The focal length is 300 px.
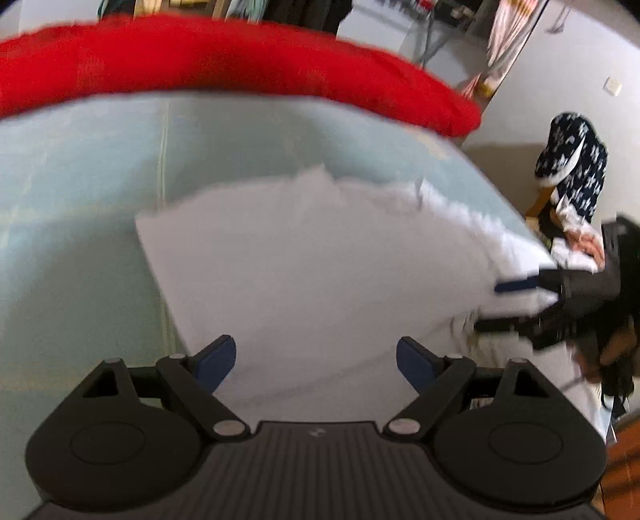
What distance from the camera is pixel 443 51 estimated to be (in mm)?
1635

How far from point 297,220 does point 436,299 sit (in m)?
0.143

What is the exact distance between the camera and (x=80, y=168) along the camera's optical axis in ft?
0.718

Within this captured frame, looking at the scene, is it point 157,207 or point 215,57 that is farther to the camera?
point 215,57

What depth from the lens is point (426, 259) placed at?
288 mm

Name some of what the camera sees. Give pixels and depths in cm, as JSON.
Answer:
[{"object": "red quilt", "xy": [239, 60], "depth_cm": 39.9}, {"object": "bed", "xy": [80, 239], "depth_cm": 17.3}]

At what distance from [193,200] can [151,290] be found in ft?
0.304

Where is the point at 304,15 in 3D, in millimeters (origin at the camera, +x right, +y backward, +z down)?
(-52, -945, -1124)

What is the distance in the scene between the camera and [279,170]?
313mm

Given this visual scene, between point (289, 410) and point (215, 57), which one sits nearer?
point (289, 410)

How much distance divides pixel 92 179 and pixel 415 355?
301mm

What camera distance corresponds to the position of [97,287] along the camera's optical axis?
158 millimetres

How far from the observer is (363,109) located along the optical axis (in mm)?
585

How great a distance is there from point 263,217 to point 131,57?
1.286 ft

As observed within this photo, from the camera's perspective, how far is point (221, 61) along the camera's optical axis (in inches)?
15.20

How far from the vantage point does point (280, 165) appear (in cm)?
32.0

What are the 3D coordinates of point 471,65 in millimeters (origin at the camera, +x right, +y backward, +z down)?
(1048, -1460, -1401)

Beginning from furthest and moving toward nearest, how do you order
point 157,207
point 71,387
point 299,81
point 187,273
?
1. point 299,81
2. point 157,207
3. point 187,273
4. point 71,387
